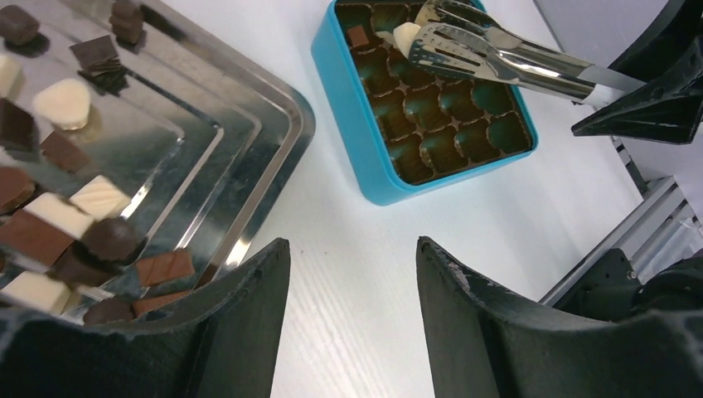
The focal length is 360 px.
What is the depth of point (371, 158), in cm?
30.1
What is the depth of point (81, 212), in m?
0.23
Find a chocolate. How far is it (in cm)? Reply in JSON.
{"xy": [18, 186], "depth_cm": 22.3}
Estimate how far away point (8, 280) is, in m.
0.22
